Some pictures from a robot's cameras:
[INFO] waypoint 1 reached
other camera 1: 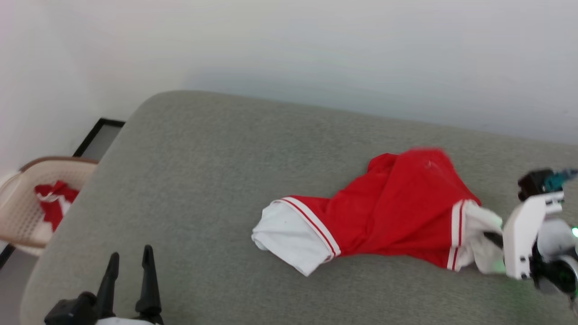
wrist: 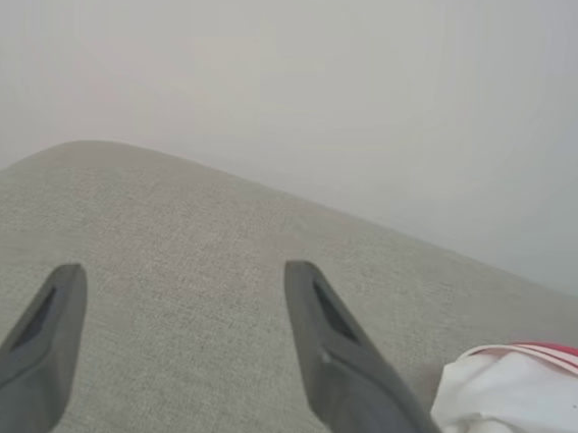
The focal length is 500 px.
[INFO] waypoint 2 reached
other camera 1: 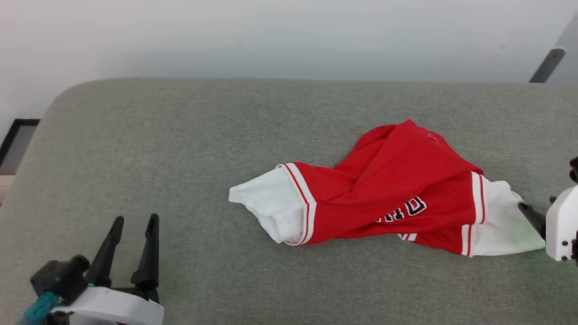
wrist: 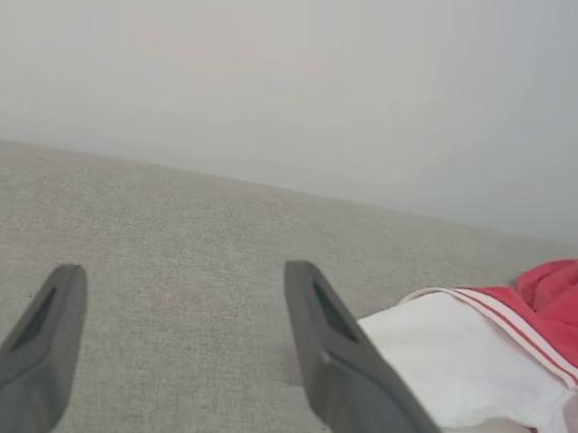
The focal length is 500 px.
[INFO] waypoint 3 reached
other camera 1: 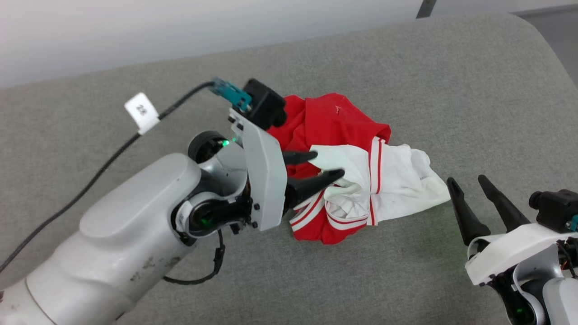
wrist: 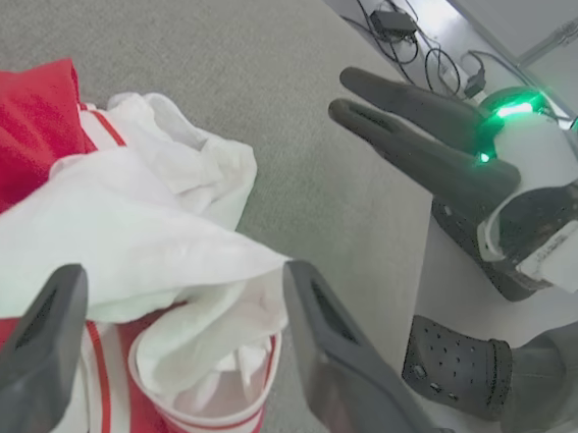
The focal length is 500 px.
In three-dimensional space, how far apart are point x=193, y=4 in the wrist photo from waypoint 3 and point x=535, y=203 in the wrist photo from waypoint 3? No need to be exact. About 25 cm apart.
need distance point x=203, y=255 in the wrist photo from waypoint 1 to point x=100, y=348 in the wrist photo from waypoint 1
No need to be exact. That's roughly 10 cm.
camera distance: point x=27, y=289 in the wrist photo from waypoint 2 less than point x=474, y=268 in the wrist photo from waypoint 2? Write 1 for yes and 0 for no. 1
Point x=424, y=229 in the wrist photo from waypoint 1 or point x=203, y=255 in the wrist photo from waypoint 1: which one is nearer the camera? It looks like point x=203, y=255 in the wrist photo from waypoint 1 is nearer.
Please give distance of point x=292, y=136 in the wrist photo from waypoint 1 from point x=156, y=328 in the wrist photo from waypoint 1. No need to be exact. Close to 43 cm.
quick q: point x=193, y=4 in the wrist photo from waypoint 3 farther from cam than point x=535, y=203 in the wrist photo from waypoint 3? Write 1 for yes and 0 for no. 1
